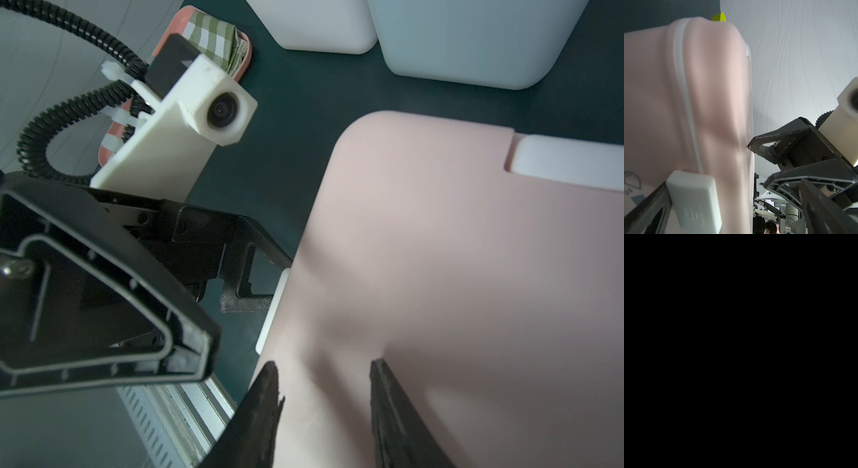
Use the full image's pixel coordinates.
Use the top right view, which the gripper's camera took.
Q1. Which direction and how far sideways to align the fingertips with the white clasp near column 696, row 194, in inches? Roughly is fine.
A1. left by 1 in

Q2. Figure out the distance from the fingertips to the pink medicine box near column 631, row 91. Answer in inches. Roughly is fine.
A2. ~4 in

